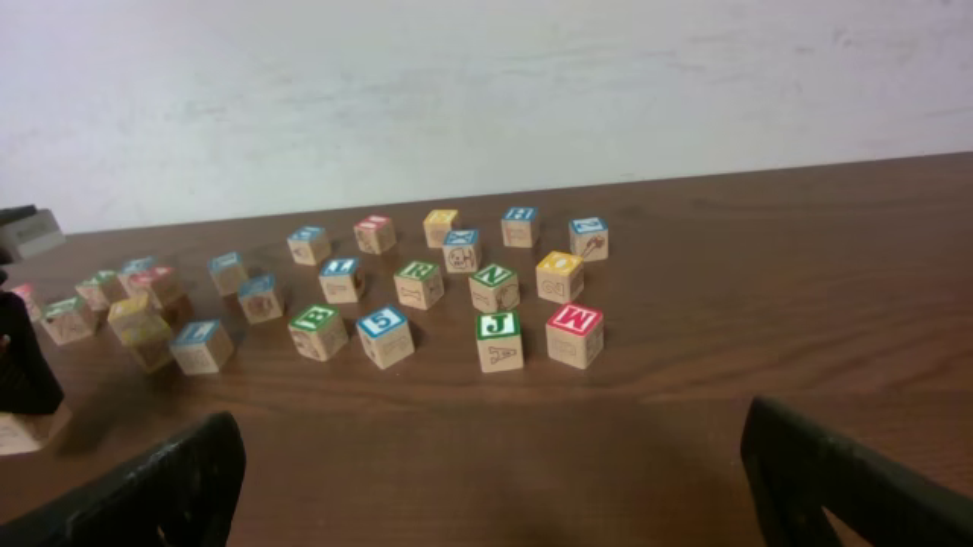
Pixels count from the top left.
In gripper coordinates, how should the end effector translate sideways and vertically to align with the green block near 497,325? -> right 9 mm / down 104 mm
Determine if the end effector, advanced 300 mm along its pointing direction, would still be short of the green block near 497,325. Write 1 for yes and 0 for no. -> 0
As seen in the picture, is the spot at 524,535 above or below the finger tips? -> below
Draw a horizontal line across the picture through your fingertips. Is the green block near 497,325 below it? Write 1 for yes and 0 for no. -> 0
